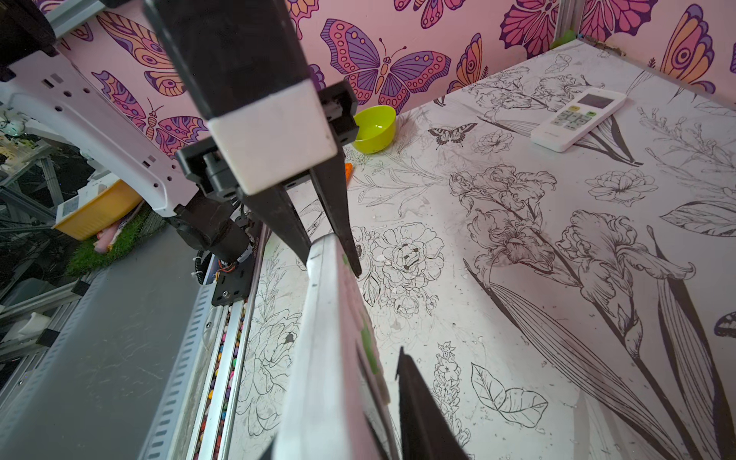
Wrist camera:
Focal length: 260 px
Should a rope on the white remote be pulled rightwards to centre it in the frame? no
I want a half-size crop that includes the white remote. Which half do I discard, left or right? left
